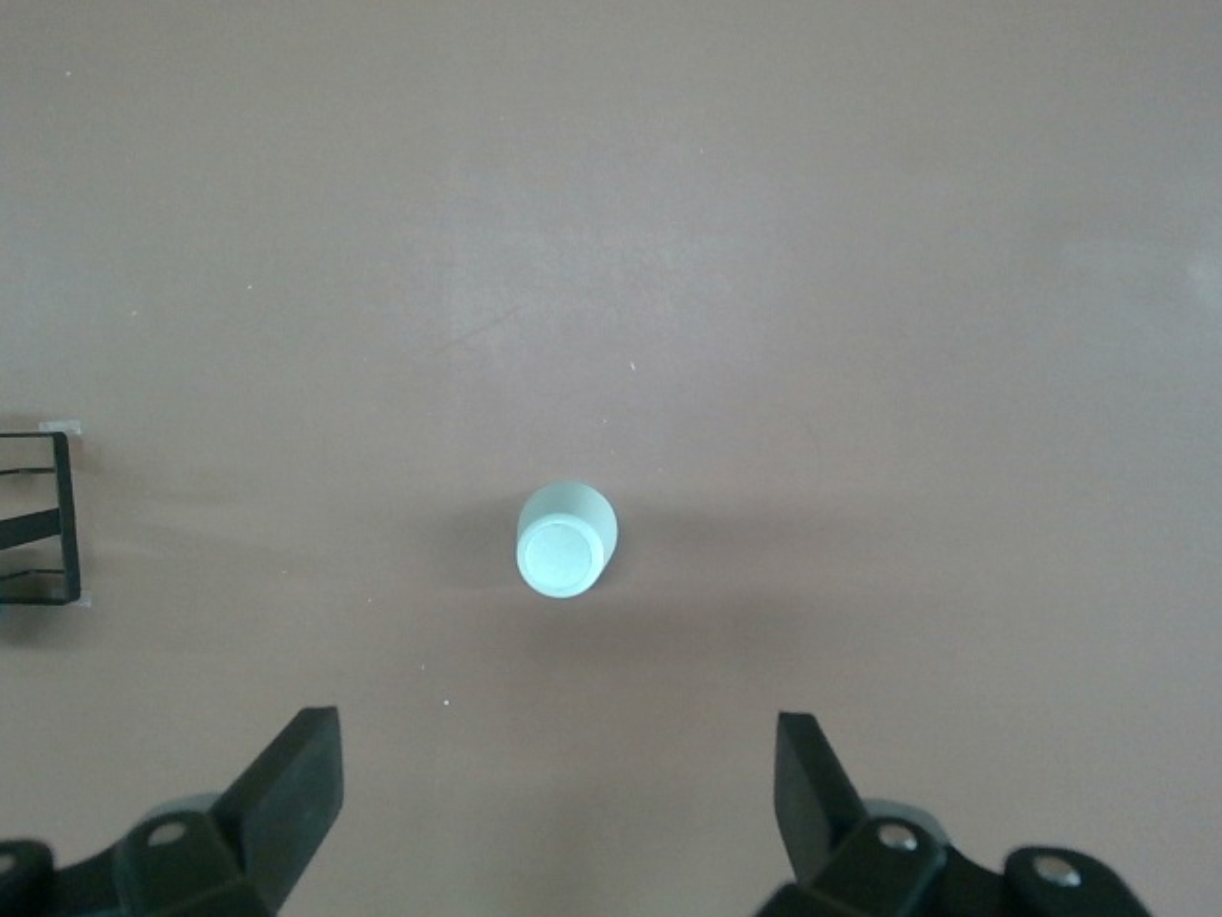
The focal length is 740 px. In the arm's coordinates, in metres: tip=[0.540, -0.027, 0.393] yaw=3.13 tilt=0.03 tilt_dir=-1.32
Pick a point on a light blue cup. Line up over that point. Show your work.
Light blue cup: pixel (566, 524)
Where the gripper would land: (600, 497)
Gap right in the picture ≈ -0.021 m
Gap up in the picture ≈ -0.008 m
Picture right, in the arm's axes = (cos(yaw), sin(yaw)) = (cos(3.13), sin(3.13)) = (-1.000, 0.012)
Picture up, in the arm's axes = (-sin(yaw), cos(yaw)) = (-0.012, -1.000)
Move = gap right × picture right + gap up × picture up = -0.021 × (-1.000, 0.012) + (-0.008) × (-0.012, -1.000) = (0.021, 0.008) m
New position = tip + move = (0.540, -0.027) + (0.021, 0.008) = (0.561, -0.019) m
Distance to move = √(0.021² + 0.008²) = 0.022 m
Already lined up (within 0.02 m)? 0.022 ≥ 0.02, so no
